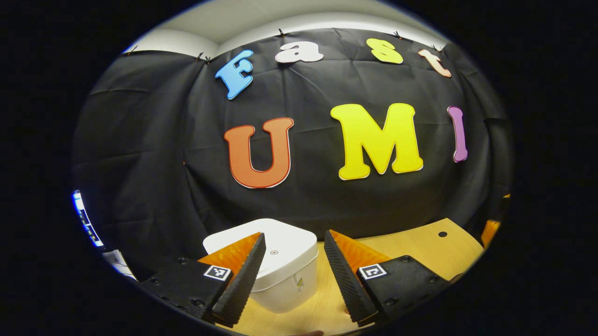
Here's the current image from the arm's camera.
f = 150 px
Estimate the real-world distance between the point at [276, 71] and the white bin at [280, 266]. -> 73.9cm
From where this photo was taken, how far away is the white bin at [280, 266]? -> 17.2cm
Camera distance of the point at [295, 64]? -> 49.2cm
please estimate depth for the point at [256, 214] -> 56.6cm
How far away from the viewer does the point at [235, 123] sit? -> 55.9cm
